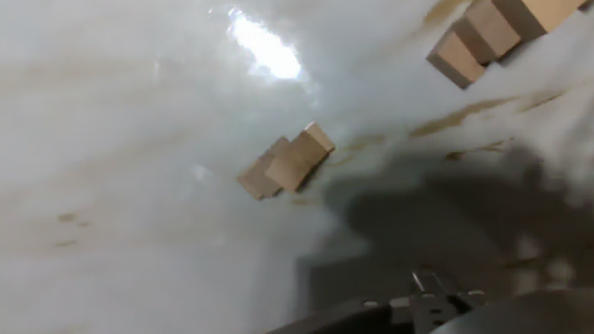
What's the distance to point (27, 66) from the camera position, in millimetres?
~351 millimetres
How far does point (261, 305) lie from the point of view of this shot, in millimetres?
~366 millimetres
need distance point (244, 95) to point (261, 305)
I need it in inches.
~5.4 inches
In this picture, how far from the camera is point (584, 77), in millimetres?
~356 millimetres
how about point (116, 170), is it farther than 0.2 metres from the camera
Yes
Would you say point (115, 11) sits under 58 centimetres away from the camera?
Yes
